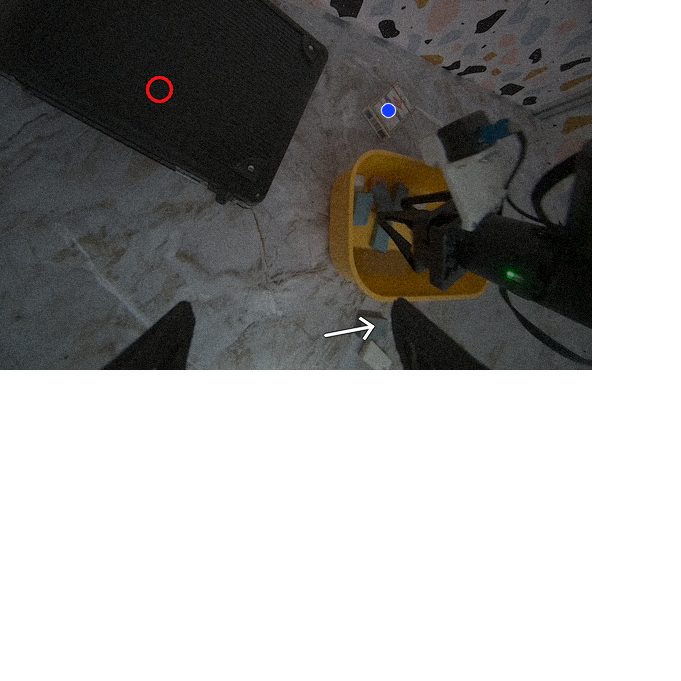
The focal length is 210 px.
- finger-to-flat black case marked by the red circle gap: 8 inches
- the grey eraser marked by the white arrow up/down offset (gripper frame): 7 inches down
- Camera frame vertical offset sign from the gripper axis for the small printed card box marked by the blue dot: up
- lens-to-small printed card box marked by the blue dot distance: 13 inches
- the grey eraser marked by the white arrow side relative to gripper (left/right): right
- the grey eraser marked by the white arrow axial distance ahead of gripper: 4 inches
